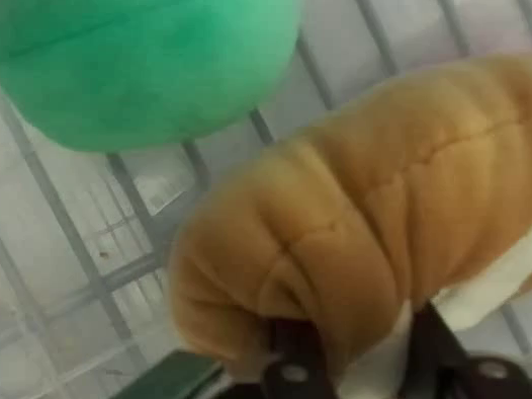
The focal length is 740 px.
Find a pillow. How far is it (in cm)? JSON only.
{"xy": [440, 167], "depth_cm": 14.0}
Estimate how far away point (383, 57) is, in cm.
19.9
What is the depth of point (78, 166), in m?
0.20
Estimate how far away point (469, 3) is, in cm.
19.8
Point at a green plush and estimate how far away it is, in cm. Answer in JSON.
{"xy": [142, 25], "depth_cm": 14.4}
